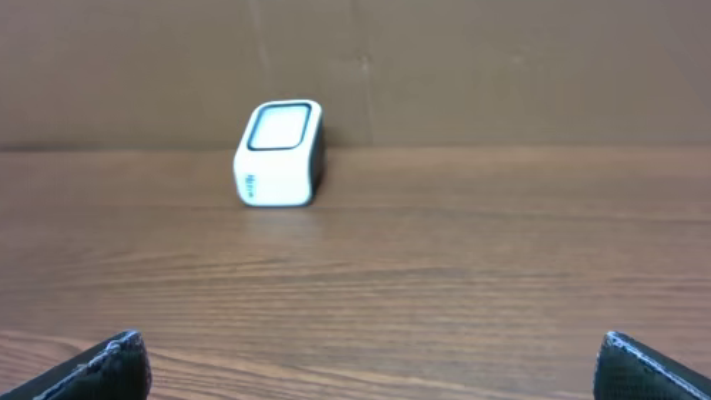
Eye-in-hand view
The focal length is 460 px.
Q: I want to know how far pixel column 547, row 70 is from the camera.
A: It's roughly 55.2 centimeters from the lens.
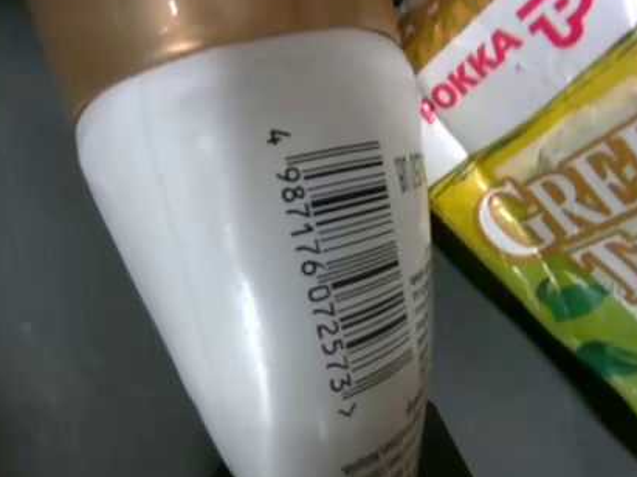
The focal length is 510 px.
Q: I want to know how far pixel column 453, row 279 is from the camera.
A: It's roughly 12.2 centimeters from the lens.
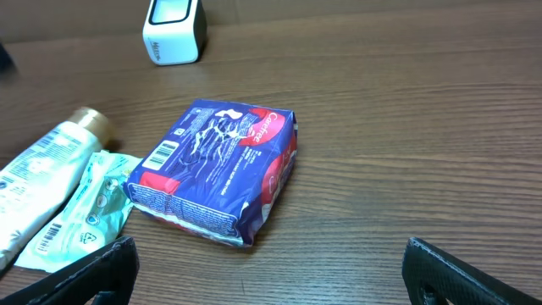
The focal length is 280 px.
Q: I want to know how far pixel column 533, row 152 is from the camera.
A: It's roughly 26.2 centimeters from the lens.
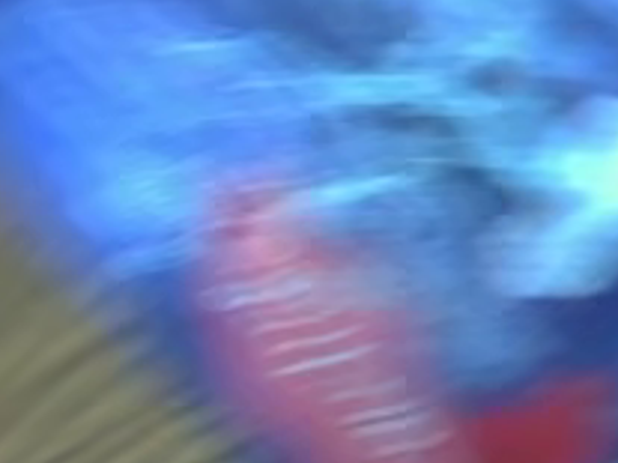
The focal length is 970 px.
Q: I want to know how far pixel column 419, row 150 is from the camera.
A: It's roughly 19.0 centimeters from the lens.
